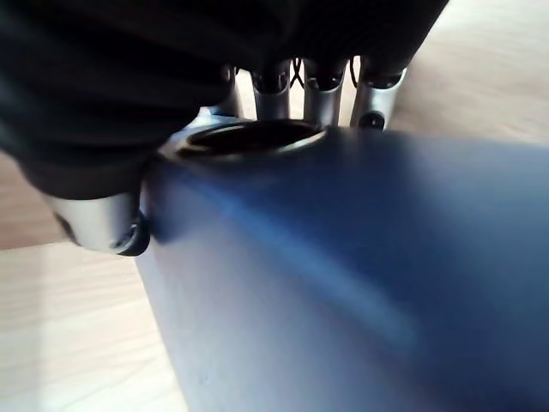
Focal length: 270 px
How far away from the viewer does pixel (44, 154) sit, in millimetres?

60 mm

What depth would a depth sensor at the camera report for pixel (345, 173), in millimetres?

67 mm

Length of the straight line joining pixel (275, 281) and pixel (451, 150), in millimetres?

69 mm

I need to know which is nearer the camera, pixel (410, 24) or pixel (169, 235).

Pixel (410, 24)

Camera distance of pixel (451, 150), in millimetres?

79 mm

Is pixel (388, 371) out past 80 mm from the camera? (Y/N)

N

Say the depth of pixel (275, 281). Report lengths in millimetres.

49 mm

